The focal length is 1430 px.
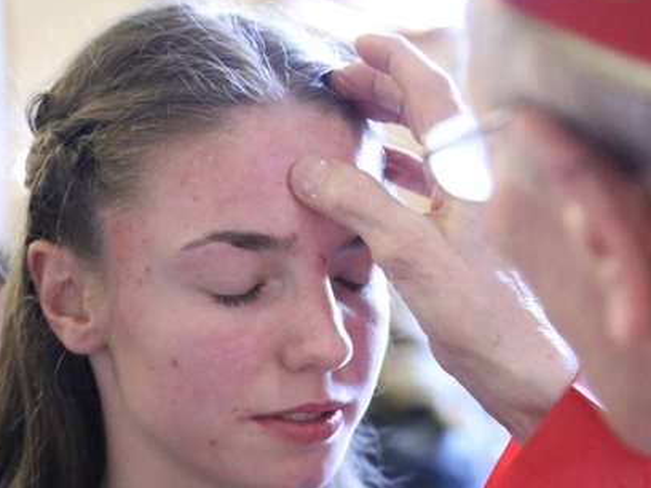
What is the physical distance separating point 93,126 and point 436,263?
427mm

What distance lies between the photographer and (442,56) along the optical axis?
15.1 feet

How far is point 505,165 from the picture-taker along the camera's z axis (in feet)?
2.73

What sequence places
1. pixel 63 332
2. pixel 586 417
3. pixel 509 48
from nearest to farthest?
pixel 509 48 < pixel 586 417 < pixel 63 332

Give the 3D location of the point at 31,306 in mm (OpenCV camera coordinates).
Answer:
(-340, 73, 1642)

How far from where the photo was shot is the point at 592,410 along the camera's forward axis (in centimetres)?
129

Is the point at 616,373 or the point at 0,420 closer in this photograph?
the point at 616,373

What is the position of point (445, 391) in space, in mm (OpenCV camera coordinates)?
(257, 315, 3060)

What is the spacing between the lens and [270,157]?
1462 mm

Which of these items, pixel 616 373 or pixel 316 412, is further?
pixel 316 412

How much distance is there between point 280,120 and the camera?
150 centimetres

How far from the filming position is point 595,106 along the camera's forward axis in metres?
0.75

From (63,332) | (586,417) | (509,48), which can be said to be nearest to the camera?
(509,48)

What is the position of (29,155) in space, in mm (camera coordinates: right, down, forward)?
(-346, -103, 1662)

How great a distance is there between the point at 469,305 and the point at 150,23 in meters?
0.52

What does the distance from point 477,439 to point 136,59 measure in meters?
1.63

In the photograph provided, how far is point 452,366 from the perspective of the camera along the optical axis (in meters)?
1.40

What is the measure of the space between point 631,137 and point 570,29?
7cm

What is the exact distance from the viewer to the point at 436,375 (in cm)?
315

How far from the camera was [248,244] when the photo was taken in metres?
1.42

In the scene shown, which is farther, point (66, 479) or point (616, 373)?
point (66, 479)

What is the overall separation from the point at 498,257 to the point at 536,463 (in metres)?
0.20

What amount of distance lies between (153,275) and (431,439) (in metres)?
1.37
